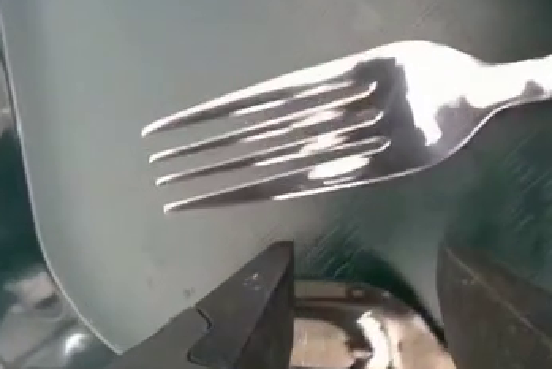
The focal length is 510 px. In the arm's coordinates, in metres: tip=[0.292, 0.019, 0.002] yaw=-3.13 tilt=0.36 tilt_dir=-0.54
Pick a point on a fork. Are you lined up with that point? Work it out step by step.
Fork: at (366, 116)
Spot straight below the gripper: (379, 257)
Offset right in the picture: about -0.003 m
Offset up in the picture: about 0.032 m
Picture right, in the arm's axes = (cos(yaw), sin(yaw)) = (cos(-3.13), sin(-3.13)) = (-1.000, -0.012)
Picture up, in the arm's axes = (-sin(yaw), cos(yaw)) = (0.012, -1.000)
Move = offset right * picture right + offset up * picture up = -0.003 * (-1.000, -0.012) + 0.032 * (0.012, -1.000) = (0.003, -0.032) m
Goal = tip + move = (0.292, 0.019) + (0.003, -0.032) = (0.295, -0.013) m
Distance to move = sqrt(0.003^2 + (-0.032)^2) = 0.032 m
Lined up (within 0.02 m)? 0.032 >= 0.02, so no
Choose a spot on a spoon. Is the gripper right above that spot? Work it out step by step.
Spoon: at (372, 366)
Spot straight below the gripper: (379, 257)
Offset right in the picture: about 0.001 m
Offset up in the picture: about -0.022 m
Picture right, in the arm's axes = (cos(yaw), sin(yaw)) = (cos(-3.13), sin(-3.13)) = (-1.000, -0.012)
Picture up, in the arm's axes = (-sin(yaw), cos(yaw)) = (0.012, -1.000)
Move = offset right * picture right + offset up * picture up = 0.001 * (-1.000, -0.012) + (-0.022) * (0.012, -1.000) = (-0.001, 0.022) m
Goal = tip + move = (0.292, 0.019) + (-0.001, 0.022) = (0.291, 0.041) m
Distance to move = sqrt((-0.001)^2 + 0.022^2) = 0.022 m
Lined up (within 0.02 m)? 0.022 >= 0.02, so no
